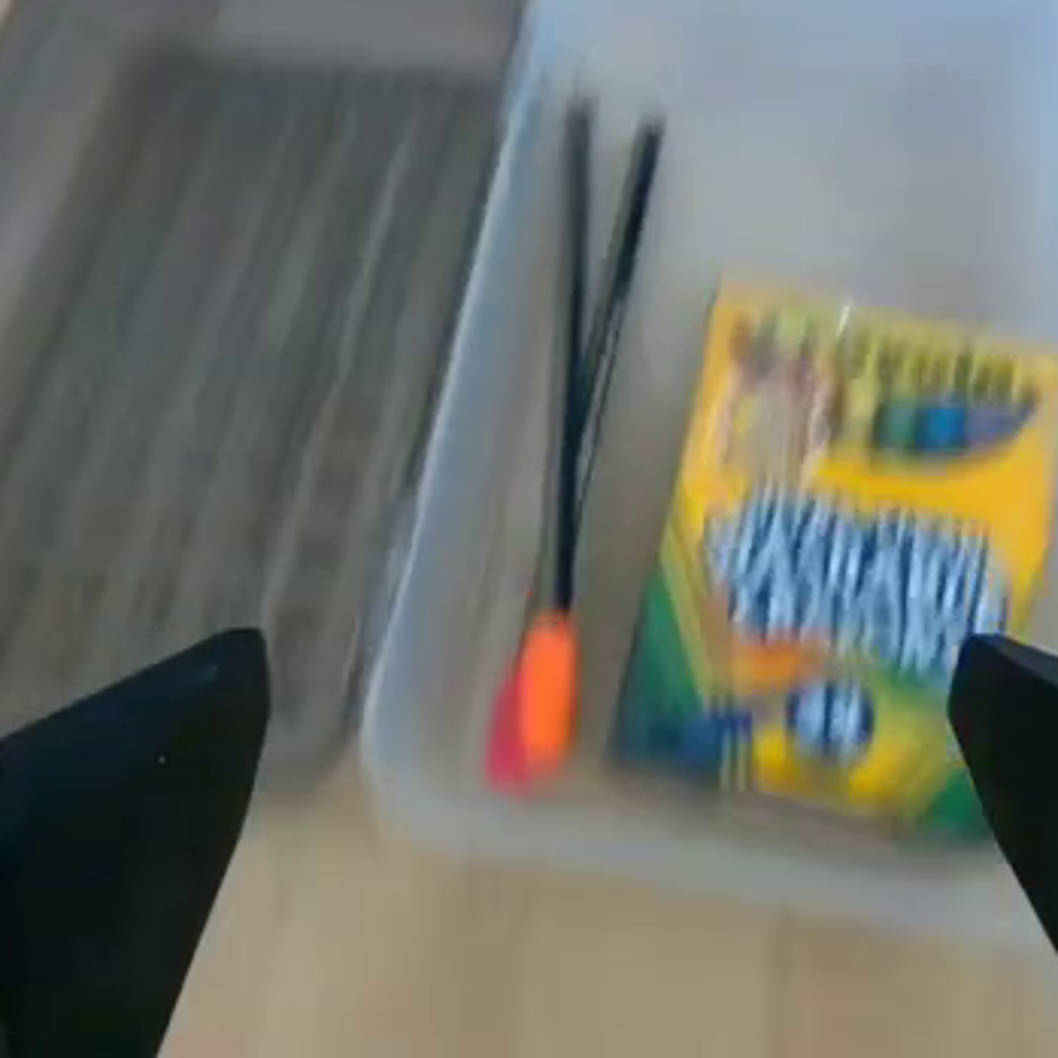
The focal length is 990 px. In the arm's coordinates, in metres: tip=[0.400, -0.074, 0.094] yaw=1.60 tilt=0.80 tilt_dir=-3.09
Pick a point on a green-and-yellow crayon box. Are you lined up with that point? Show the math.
Green-and-yellow crayon box: at (862, 501)
Going straight down, the gripper lands at: (581, 828)
Offset right in the picture: about 0.051 m
Offset up in the picture: about 0.051 m
Picture right, in the arm's axes = (cos(yaw), sin(yaw)) = (cos(1.60), sin(1.60)) = (-0.029, 1.000)
Picture up, in the arm's axes = (-sin(yaw), cos(yaw)) = (-1.000, -0.029)
Move = offset right * picture right + offset up * picture up = 0.051 * (-0.029, 1.000) + 0.051 * (-1.000, -0.029) = (-0.052, 0.050) m
Goal = tip + move = (0.400, -0.074) + (-0.052, 0.050) = (0.348, -0.024) m
Length of the move = sqrt((-0.052)^2 + 0.050^2) = 0.072 m
Lined up (within 0.02 m)? 0.072 >= 0.02, so no
